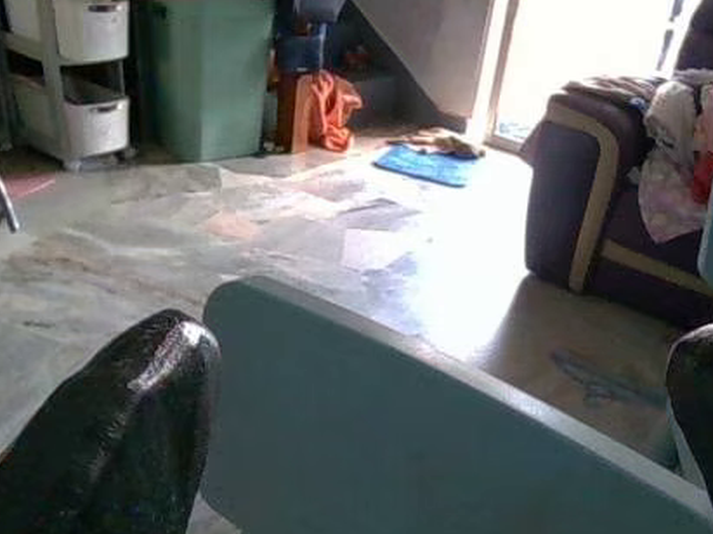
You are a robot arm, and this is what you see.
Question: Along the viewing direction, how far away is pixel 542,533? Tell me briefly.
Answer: Pixel 542,533 appears at a camera distance of 15.2 in.

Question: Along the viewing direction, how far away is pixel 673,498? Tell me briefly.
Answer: Pixel 673,498 appears at a camera distance of 13.7 in.

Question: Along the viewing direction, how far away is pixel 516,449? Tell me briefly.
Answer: Pixel 516,449 appears at a camera distance of 15.4 in.

